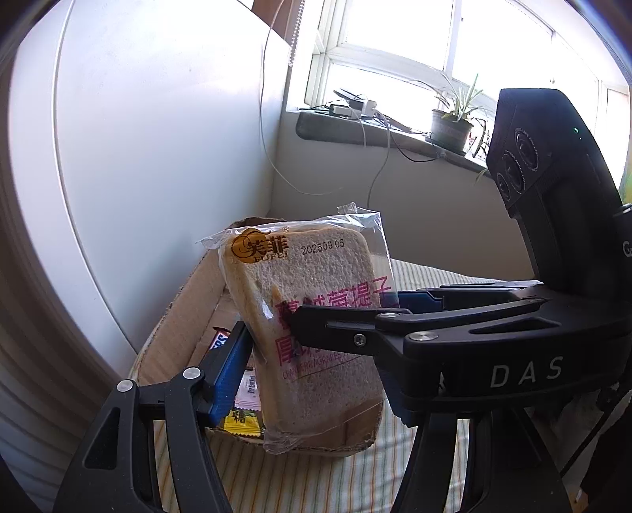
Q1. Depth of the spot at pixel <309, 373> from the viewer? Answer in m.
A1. 0.109 metres

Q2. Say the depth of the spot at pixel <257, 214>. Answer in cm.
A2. 63.5 centimetres

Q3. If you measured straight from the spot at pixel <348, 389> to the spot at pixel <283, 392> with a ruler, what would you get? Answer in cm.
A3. 3.5 centimetres

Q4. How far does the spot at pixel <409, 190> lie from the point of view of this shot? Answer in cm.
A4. 65.7 centimetres

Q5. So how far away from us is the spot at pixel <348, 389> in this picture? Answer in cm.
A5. 11.5 centimetres

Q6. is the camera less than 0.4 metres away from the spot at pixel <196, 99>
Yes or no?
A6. Yes

